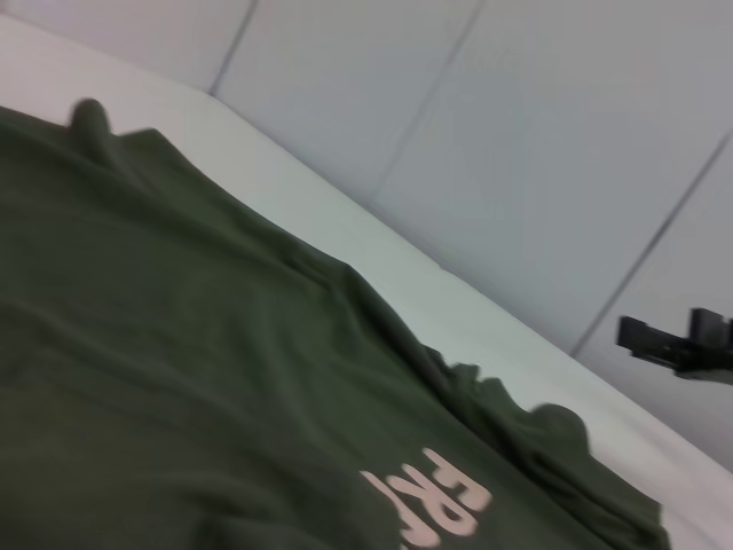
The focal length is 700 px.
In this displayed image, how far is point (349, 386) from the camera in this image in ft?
1.48

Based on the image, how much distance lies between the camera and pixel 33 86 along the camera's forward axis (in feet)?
2.36

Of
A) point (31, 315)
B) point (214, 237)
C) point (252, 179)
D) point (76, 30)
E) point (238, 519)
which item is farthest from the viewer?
point (76, 30)

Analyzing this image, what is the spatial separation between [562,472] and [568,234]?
51.7 cm

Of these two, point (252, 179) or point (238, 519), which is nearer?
point (238, 519)

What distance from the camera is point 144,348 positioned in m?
0.36

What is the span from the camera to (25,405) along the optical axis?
27.9 centimetres

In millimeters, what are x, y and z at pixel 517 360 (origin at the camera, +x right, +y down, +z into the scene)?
(166, 85, 735)

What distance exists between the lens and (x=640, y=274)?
883 millimetres

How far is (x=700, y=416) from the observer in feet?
2.76

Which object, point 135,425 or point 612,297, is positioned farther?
point 612,297

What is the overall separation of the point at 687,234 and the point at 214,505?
0.76 m

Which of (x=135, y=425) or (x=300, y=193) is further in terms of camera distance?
(x=300, y=193)

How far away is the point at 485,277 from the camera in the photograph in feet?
3.24

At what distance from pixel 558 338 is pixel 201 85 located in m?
0.75

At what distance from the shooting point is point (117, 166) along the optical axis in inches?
22.69

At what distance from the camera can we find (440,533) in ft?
1.17

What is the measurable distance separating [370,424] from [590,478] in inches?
6.61

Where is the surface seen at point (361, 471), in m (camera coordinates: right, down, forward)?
(0.001, 0.100, 0.364)

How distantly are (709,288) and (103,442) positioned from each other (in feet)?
2.52

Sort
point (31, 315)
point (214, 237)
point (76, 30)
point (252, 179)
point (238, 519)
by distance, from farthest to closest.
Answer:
point (76, 30) > point (252, 179) > point (214, 237) > point (31, 315) > point (238, 519)

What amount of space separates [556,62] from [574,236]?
239 mm

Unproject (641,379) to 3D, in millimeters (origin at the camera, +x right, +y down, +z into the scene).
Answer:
(352, 124, 876)
